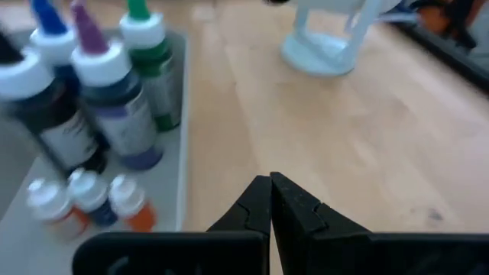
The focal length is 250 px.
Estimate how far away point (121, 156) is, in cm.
18.5
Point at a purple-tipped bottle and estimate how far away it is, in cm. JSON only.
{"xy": [112, 95], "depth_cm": 14.7}
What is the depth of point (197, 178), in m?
0.202
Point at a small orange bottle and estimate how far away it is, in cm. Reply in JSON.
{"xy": [131, 206], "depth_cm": 14.4}
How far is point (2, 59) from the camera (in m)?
0.120
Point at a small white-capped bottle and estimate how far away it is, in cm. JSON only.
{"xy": [50, 203], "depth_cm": 13.6}
